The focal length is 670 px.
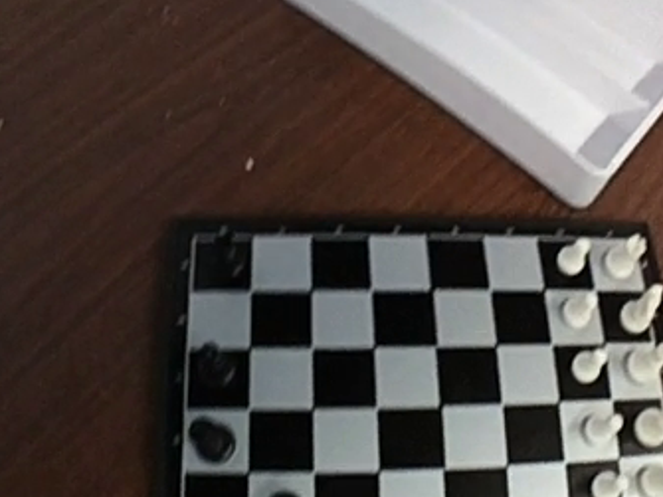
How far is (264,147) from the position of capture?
16.05 inches

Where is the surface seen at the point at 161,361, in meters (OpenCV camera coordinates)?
(-0.089, 0.059, 0.339)

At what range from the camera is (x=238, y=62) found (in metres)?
0.438

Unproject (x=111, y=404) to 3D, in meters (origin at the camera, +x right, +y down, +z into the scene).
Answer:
(-0.116, 0.082, 0.333)

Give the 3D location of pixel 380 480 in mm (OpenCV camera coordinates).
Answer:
(24, 110, 306)

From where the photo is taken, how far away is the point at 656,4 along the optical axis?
48.8cm

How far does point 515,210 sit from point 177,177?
0.205 meters

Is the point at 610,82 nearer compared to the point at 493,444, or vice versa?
the point at 493,444

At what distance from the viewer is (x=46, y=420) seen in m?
0.326

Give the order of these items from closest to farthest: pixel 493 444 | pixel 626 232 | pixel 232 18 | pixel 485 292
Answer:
pixel 493 444 → pixel 485 292 → pixel 626 232 → pixel 232 18

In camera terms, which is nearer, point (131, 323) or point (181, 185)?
point (131, 323)

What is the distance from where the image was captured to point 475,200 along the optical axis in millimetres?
397

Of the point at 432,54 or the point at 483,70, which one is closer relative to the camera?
the point at 432,54

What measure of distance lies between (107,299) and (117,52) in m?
0.189

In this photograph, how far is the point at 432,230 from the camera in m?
0.368

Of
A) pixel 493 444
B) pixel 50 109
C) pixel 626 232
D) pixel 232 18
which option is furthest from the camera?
pixel 232 18

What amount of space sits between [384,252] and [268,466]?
0.130 meters

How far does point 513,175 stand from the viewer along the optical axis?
40.6 centimetres

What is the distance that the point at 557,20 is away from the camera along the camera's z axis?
468mm

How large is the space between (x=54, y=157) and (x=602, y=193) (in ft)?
1.151

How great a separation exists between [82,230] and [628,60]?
399 mm

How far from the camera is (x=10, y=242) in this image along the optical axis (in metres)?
0.373

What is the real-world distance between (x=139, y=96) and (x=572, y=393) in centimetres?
32.3
